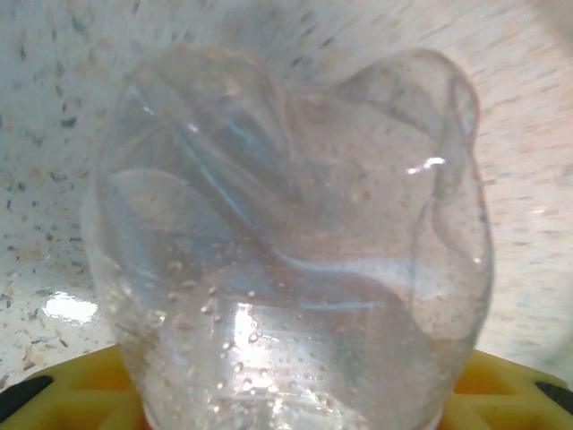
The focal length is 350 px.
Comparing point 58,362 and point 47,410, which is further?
point 58,362

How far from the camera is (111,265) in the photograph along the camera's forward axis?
107mm

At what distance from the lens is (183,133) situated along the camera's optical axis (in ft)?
0.35

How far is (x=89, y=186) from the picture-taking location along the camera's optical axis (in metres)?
0.10

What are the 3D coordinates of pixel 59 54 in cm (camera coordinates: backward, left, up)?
(-9.2, 6.1, 4.3)

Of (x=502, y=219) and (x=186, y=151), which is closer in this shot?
(x=186, y=151)

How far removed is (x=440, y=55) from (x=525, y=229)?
80 mm

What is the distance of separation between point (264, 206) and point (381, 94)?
0.06 meters

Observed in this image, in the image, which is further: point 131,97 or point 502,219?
point 502,219

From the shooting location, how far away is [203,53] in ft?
0.33

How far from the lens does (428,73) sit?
12.0 centimetres

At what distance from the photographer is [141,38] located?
9.6 cm

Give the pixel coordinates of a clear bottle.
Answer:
(286, 243)

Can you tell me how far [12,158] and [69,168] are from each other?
14 mm

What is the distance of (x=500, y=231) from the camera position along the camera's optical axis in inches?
5.49

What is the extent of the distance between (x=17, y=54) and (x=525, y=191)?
0.580 ft

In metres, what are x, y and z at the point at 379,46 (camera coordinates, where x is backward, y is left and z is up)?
(-0.113, -0.030, 0.055)

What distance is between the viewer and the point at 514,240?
0.14m
